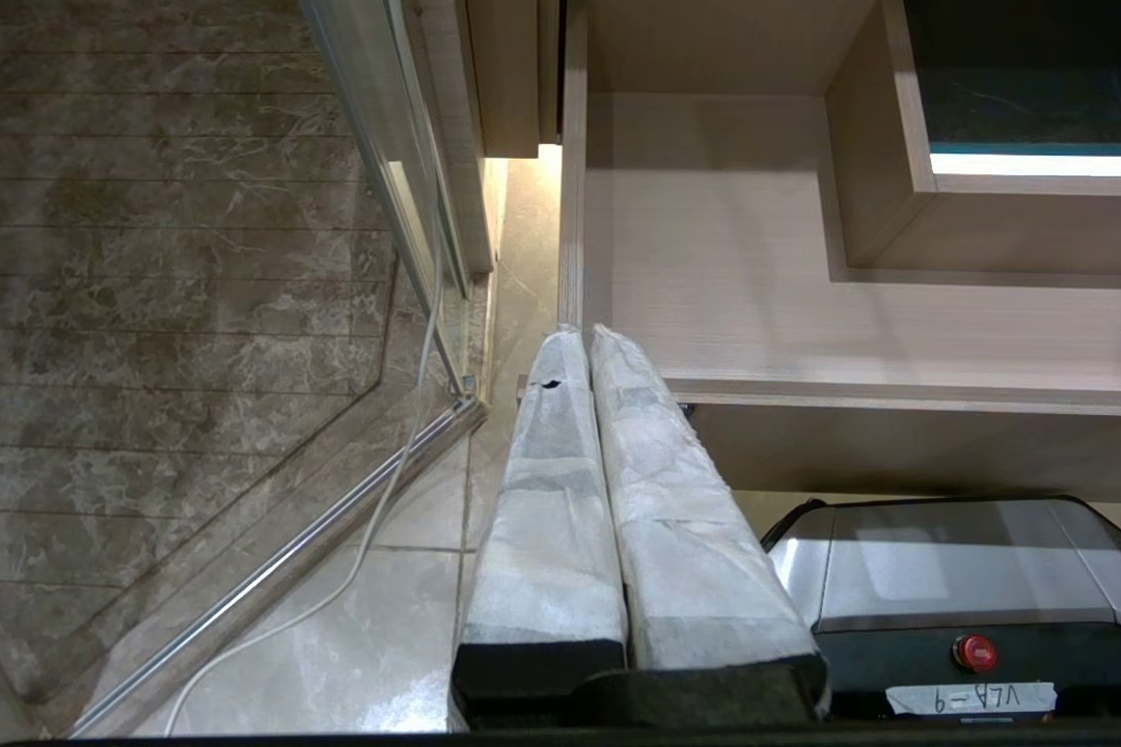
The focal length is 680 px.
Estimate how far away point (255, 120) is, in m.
0.925
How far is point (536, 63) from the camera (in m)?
0.569
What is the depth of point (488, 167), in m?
0.696
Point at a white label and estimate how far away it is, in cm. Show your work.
Location: (971, 699)
Edge pixels: (889, 702), (1056, 696)
Size in the image = √((1056 − 889)² + (702 − 696)²) = 167 px
Real size ≈ 12.4 cm
Distance from the camera = focal length × real size ÷ size in the image = 680 × 12.4 ÷ 167 = 50.5 cm
